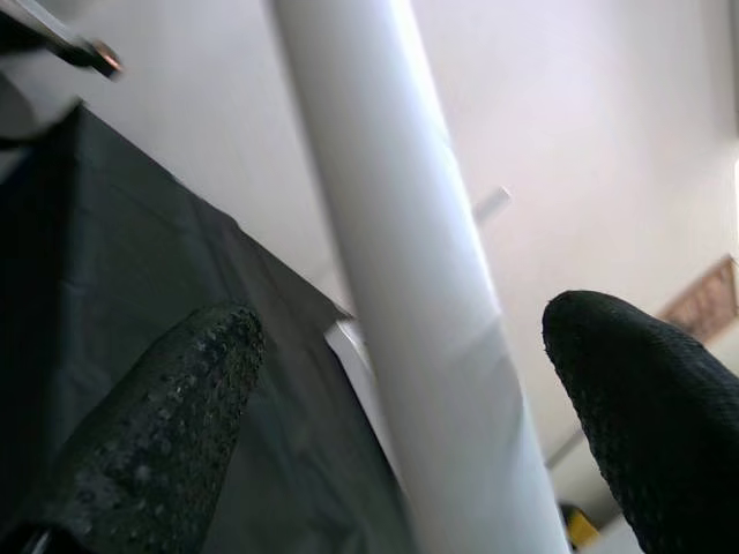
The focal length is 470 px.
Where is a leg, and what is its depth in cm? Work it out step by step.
Pixel: (404, 289)
Edge pixels: (351, 295), (485, 259)
Size in the image = √((485 − 351)² + (295 − 259)²) = 139 px
Actual size ≈ 2.9 cm
Distance = focal length × actual size / size in the image = 470 × 2.9 / 139 = 9.8 cm
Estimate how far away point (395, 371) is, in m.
0.091
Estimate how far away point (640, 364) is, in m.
0.073
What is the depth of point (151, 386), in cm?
6.7
